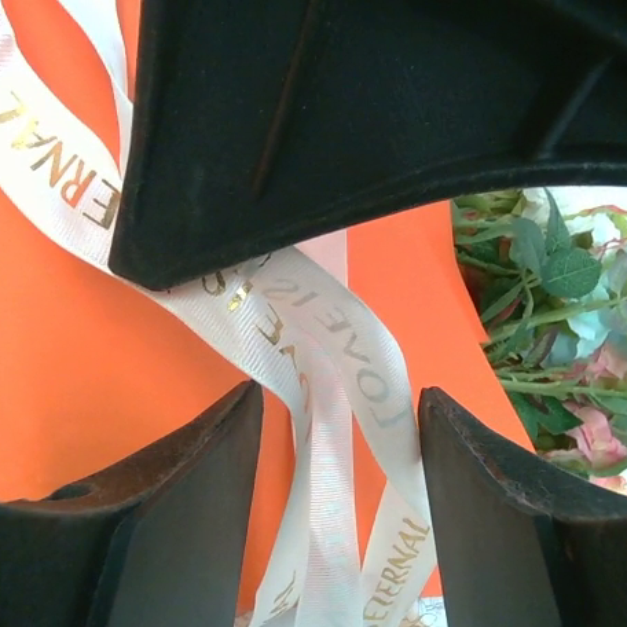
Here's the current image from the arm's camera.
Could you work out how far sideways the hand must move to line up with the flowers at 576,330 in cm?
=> 13.3 centimetres right.
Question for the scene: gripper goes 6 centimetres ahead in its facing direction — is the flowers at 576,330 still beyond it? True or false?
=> True.
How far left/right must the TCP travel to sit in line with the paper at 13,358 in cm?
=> 8.0 centimetres left.
